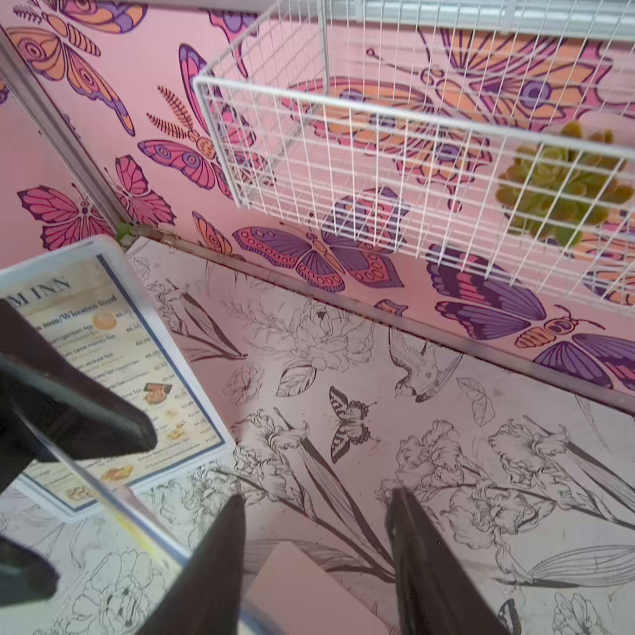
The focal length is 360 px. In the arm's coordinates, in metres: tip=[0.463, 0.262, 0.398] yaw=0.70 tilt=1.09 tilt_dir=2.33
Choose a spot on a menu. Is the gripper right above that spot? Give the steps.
Menu: at (75, 292)
Going straight down, the gripper lands at: (358, 569)
Gap right in the image ≈ -0.230 m
Gap up in the image ≈ 0.180 m
Image right, in the arm's axes = (cos(yaw), sin(yaw)) = (cos(0.70), sin(0.70)) = (0.765, 0.644)
Image up, in the arm's axes = (-sin(yaw), cos(yaw)) = (-0.644, 0.765)
Move = gap right * image right + gap up * image up = -0.230 * (0.765, 0.644) + 0.180 * (-0.644, 0.765) = (-0.292, -0.010) m
Target = tip + move = (0.463, 0.262) + (-0.292, -0.010) = (0.171, 0.252) m
Length of the move = sqrt((-0.292)^2 + (-0.010)^2) = 0.292 m
Lined up (within 0.02 m)? 0.292 >= 0.02, so no
